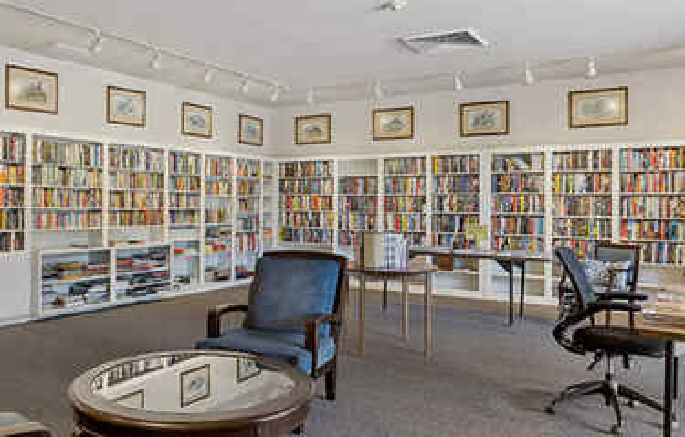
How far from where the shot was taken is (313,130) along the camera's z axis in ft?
31.9

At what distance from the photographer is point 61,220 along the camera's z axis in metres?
6.40

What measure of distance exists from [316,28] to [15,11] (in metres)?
2.72

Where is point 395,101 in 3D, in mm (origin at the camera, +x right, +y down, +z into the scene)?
(759, -1778, 9087)

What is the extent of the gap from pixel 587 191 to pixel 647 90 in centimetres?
138

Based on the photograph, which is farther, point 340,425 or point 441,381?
point 441,381

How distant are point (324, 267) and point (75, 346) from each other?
2541 mm

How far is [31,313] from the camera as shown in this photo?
5879mm

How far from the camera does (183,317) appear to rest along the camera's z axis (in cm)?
636

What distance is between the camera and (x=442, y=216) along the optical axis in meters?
8.57

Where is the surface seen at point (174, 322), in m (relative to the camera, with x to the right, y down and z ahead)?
(-1.81, 1.12, 6.05)

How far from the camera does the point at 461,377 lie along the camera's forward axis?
14.9 ft

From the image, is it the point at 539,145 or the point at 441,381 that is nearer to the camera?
the point at 441,381

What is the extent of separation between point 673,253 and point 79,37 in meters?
6.99

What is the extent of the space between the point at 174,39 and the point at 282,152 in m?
4.44

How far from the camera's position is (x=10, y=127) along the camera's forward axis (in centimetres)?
565

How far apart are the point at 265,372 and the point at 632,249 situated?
4.58 m

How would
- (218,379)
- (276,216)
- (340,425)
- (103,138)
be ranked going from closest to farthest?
1. (218,379)
2. (340,425)
3. (103,138)
4. (276,216)

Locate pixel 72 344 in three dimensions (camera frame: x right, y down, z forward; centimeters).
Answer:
(-243, 114, 495)

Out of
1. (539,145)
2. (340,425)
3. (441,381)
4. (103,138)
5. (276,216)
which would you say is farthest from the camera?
(276,216)

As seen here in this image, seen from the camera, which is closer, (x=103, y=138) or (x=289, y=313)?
(x=289, y=313)

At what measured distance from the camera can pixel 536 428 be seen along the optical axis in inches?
141

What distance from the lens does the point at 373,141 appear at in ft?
30.4
